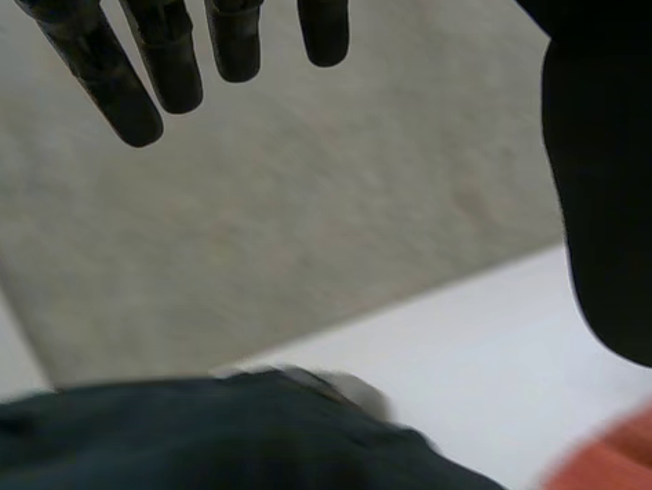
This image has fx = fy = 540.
The point at column 401, row 235 has a depth from the camera of 72.8 cm.
The camera depth at the point at column 272, row 182 is 68.5 cm.
From the viewpoint of this photo, the point at column 498, row 463 is 39.2 cm away.
The distance of the point at column 498, row 463 from the point at column 401, row 235 is about 38.0 cm.
Taking depth into account, the point at column 477, row 137 and the point at column 272, row 182 are 27.7 cm apart.
From the point at column 72, row 203 to the point at column 507, row 409 it is 53.3 cm.
Of the two, the point at column 507, row 409 and the point at column 450, row 83, the farther is the point at column 450, row 83.
